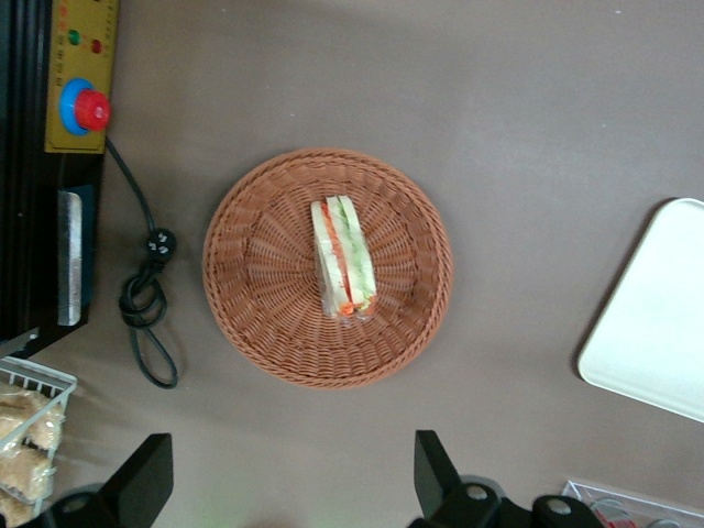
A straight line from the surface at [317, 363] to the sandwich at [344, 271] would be 161 millimeters long.
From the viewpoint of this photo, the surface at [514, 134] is 514 millimeters away.
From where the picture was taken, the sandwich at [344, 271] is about 455 millimeters away.
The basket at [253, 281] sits 552 millimeters from the camera.
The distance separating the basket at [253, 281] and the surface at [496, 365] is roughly 349 millimeters.
